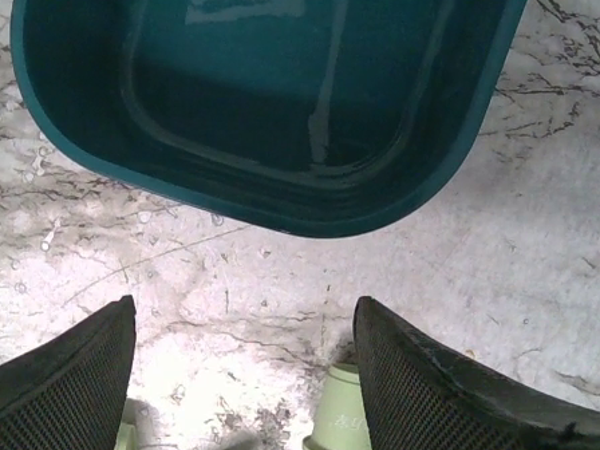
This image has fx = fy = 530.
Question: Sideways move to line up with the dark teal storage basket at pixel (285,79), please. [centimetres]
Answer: 2.0 cm right

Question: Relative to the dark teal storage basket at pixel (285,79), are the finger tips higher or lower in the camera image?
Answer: lower

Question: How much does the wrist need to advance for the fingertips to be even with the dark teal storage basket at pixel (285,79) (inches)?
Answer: 4.8 in

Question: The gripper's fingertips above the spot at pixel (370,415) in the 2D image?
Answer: yes

